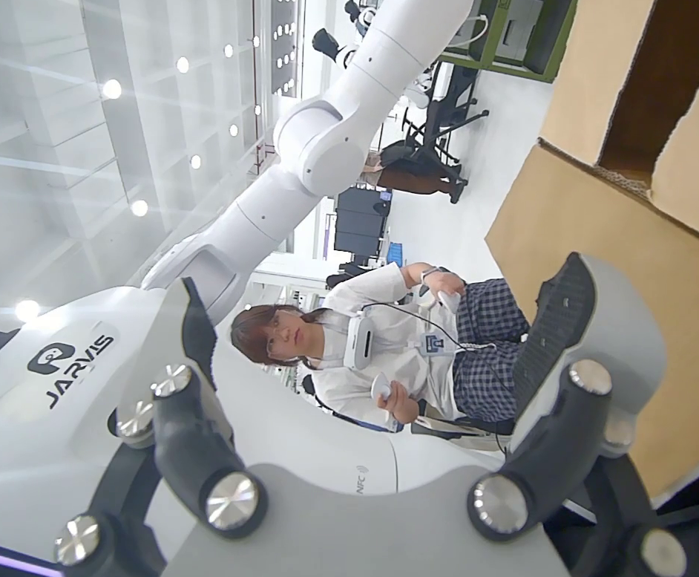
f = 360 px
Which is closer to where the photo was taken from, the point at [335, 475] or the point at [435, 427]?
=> point at [335, 475]
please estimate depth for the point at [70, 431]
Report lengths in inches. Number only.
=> 11
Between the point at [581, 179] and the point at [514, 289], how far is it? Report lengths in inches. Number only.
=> 4
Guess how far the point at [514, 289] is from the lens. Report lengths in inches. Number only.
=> 13
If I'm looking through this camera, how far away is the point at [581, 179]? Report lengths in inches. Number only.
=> 10
